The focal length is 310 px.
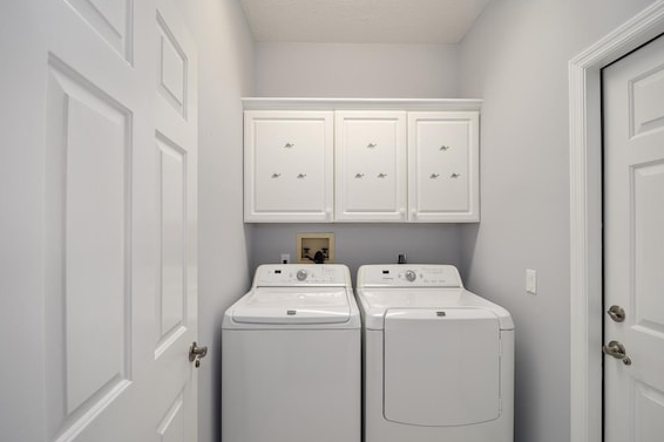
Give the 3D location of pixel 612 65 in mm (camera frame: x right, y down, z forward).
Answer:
(1112, -617, 1237)

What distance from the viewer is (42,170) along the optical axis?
457 mm

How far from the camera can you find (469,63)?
2259 mm

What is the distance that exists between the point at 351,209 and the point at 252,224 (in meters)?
0.76

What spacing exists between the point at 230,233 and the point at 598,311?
178 cm

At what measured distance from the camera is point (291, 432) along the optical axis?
4.93 feet

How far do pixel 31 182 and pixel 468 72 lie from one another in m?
2.54

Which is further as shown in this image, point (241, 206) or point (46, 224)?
point (241, 206)

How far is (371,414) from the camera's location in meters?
1.51

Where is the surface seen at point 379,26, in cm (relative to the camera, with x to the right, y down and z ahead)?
(34, -138, 223)

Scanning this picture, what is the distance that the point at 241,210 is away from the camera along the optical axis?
6.63 feet

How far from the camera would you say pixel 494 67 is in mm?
1922

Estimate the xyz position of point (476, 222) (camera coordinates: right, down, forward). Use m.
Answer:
(0.98, 0.01, 2.11)

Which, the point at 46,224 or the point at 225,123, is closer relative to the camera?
the point at 46,224

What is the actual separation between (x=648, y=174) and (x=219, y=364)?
2.03 metres

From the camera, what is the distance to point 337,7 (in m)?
2.04

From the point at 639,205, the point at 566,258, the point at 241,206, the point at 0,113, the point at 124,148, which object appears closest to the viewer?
the point at 0,113

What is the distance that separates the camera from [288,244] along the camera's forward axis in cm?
236

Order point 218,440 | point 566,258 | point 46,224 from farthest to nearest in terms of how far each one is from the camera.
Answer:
point 218,440 > point 566,258 > point 46,224

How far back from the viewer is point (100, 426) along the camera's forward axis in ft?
1.88

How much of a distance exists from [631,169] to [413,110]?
124cm

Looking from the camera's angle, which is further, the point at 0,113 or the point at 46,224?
the point at 46,224

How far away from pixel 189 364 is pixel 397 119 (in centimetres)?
183
